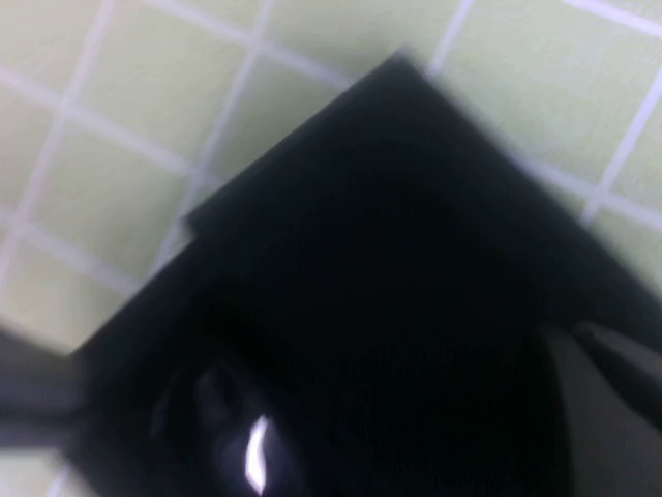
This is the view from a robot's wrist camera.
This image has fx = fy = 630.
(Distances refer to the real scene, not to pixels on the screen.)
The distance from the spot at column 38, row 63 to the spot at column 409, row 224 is 146 mm.
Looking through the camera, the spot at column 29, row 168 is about 221 mm away.
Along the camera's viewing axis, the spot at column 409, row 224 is 171 mm out.
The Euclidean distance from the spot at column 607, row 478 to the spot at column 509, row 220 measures 103 mm.
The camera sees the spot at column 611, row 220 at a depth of 159 mm.
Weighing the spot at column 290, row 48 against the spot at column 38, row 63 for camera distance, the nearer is the spot at column 290, row 48.
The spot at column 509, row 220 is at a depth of 165 mm.
